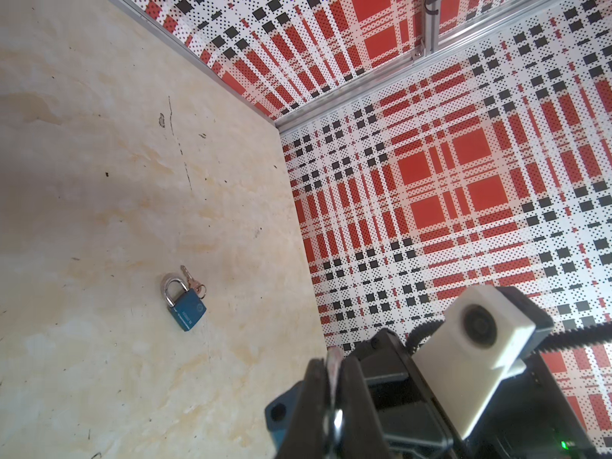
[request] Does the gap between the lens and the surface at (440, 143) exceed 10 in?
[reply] yes
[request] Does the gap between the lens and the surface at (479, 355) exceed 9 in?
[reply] no
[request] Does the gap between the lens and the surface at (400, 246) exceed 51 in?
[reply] no
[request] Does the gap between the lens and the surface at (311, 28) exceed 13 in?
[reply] yes
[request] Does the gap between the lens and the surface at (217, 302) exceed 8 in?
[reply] yes
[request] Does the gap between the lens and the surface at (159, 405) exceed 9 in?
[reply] yes
